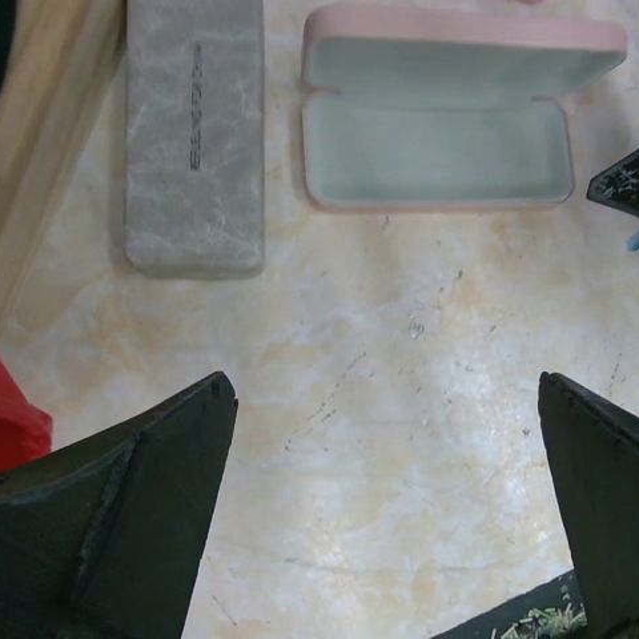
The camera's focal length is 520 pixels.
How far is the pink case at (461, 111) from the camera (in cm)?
33.3
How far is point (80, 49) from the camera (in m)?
0.244
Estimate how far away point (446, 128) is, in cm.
31.9
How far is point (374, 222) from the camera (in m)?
0.305
